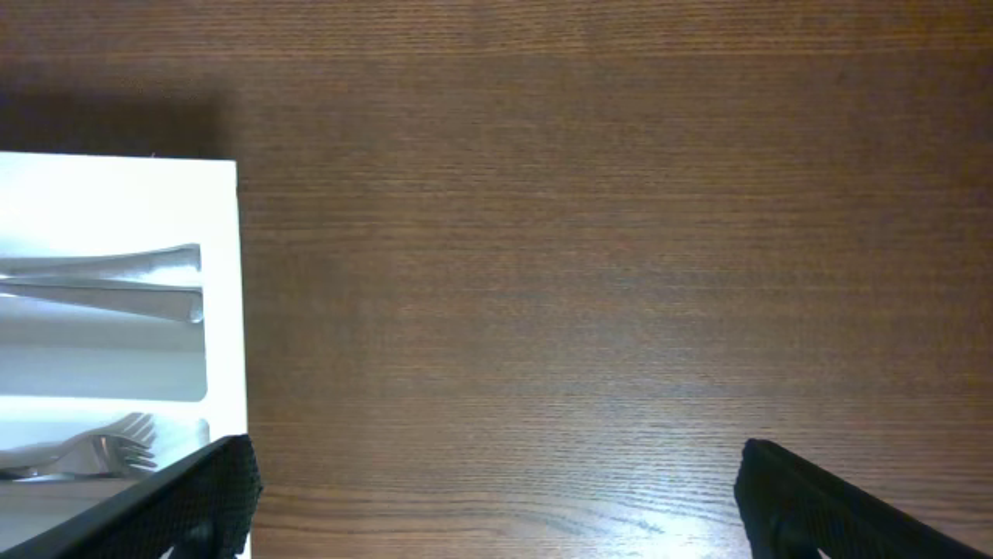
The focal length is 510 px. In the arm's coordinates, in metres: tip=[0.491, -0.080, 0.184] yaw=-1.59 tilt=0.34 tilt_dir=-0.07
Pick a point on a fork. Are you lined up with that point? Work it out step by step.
Fork: at (101, 455)
Going straight down, the gripper lands at: (487, 308)
Offset right in the picture ≈ -0.222 m
Offset up in the picture ≈ -0.088 m
Picture right, in the arm's axes = (cos(yaw), sin(yaw)) = (cos(-1.59), sin(-1.59)) = (-0.019, -1.000)
Picture up, in the arm's axes = (-sin(yaw), cos(yaw)) = (1.000, -0.019)
Move = offset right * picture right + offset up * picture up = -0.222 * (-0.019, -1.000) + (-0.088) * (1.000, -0.019) = (-0.084, 0.224) m
Goal = tip + move = (0.491, -0.080) + (-0.084, 0.224) = (0.407, 0.144) m
Length of the move = sqrt((-0.084)^2 + 0.224^2) = 0.239 m
Lined up (within 0.02 m)? 0.239 >= 0.02, so no
